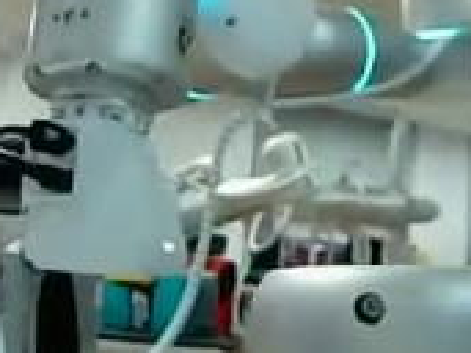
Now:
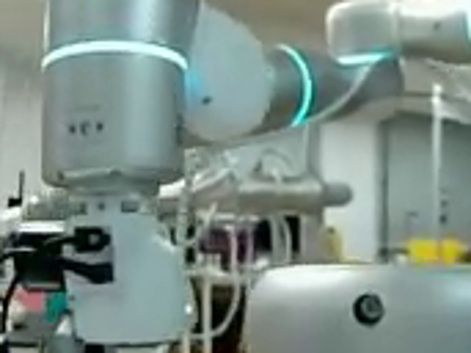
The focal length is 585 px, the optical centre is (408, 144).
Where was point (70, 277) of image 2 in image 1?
[26, 183]
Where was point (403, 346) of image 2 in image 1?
moved
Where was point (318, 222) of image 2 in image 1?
[401, 239]
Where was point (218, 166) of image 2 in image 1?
[294, 167]
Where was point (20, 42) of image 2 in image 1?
hidden
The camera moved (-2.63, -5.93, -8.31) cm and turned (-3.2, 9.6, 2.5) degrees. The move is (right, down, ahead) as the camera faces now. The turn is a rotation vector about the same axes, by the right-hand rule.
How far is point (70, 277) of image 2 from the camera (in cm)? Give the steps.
Same point in image 1: (26, 183)
Lens distortion: too large to triangulate
Depth by eye ~ 28.5 cm
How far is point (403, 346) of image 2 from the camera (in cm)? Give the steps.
Same point in image 1: it moved, so can't triangulate
Depth by eye ~ 7.5 cm
